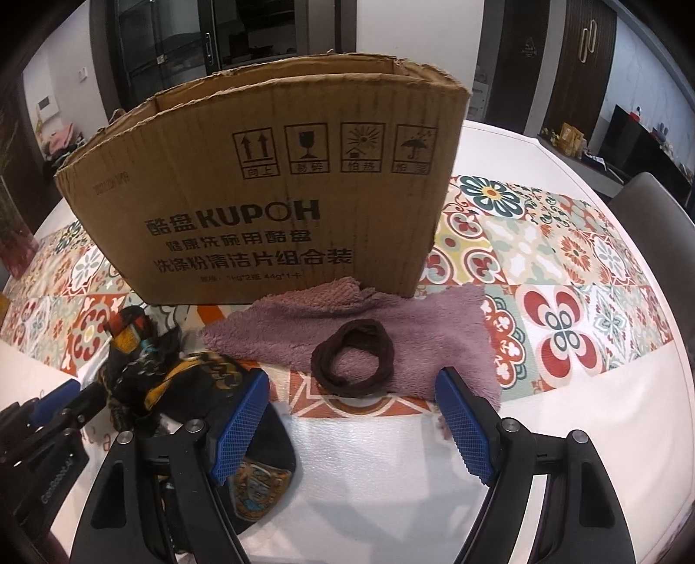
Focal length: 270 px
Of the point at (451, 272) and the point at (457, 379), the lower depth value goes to the point at (457, 379).
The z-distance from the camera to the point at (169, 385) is 11.9 cm.
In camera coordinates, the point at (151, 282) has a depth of 16.4 cm.
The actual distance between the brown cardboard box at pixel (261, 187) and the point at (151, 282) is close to 13.2 cm.
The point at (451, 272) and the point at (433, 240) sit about 8.6 cm from each other.
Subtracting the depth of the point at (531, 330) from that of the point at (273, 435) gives -5.2 cm.
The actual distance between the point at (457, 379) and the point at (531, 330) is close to 13.2 cm.
